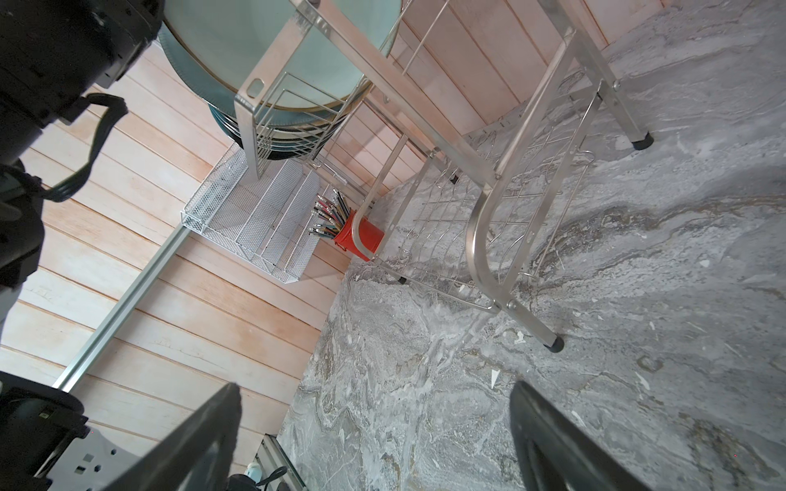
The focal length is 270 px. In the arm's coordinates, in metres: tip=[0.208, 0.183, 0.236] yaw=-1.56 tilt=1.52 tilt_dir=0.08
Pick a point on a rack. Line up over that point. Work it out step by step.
Rack: pixel (475, 242)
Going straight down, the gripper lands: below the image
Error right in the image ~ 0.033 m
Error up in the image ~ 0.136 m
Image right, in the arm's axes = (cos(yaw), sin(yaw)) = (cos(-1.56), sin(-1.56)) = (0.011, -1.000)
Image up, in the arm's axes = (-sin(yaw), cos(yaw)) = (1.000, 0.011)
Move = error right * image right + error up * image up = 0.033 * (0.011, -1.000) + 0.136 * (1.000, 0.011) = (0.136, -0.032) m
New position = tip + move = (0.208, 0.183) + (0.136, -0.032) = (0.344, 0.151) m
Distance to move = sqrt(0.136**2 + (-0.032)**2) = 0.140 m
Lined up to begin with (within 0.02 m)? 0.140 >= 0.02, so no
